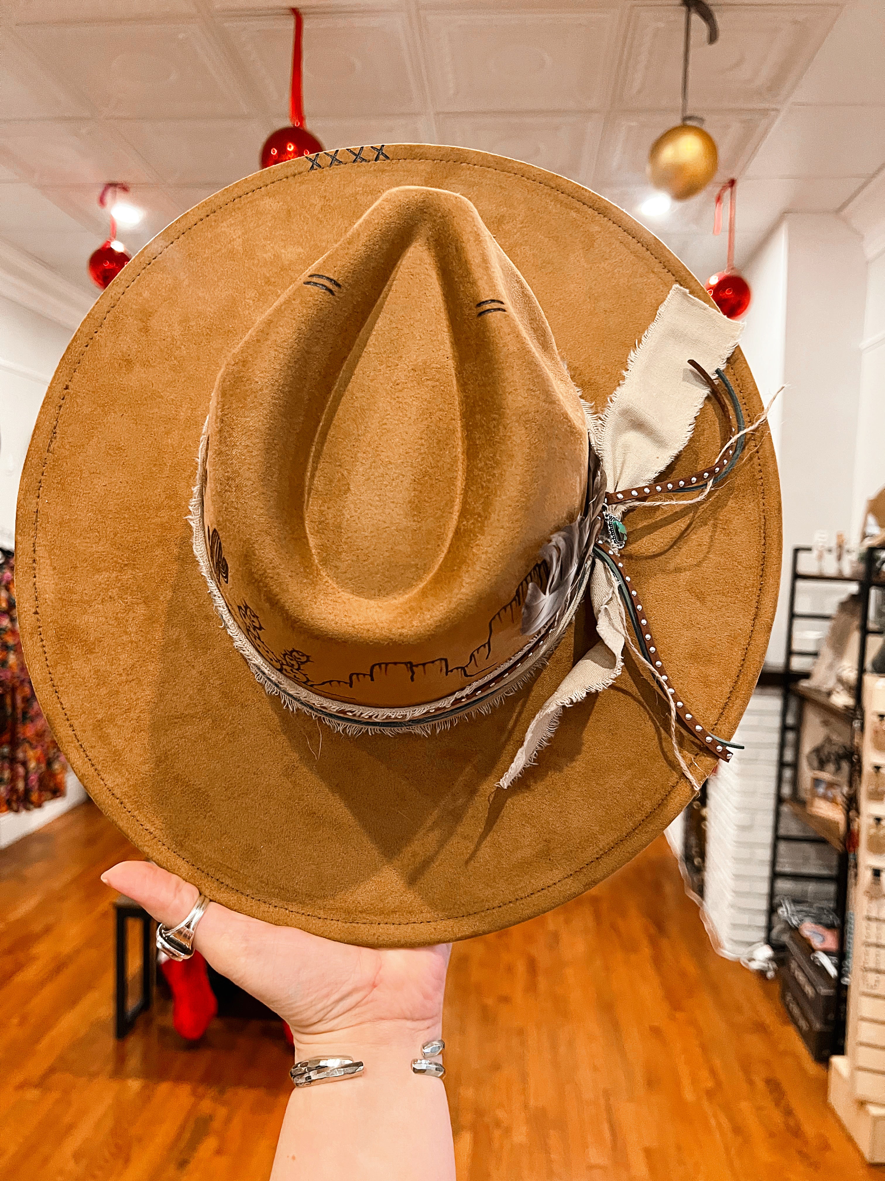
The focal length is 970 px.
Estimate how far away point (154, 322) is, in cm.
47.1
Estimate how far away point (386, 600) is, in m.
0.413
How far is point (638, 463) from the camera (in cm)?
46.9
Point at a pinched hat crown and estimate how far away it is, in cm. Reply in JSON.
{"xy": [393, 470], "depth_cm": 41.8}
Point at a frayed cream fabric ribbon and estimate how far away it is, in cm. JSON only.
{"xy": [633, 463], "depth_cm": 46.9}
